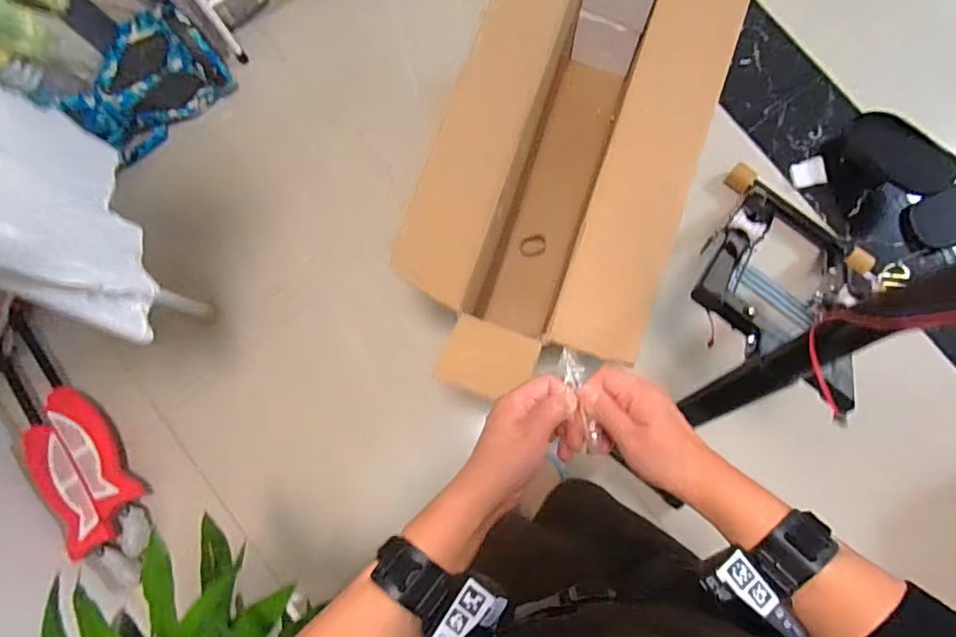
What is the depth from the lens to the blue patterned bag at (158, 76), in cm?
130.3
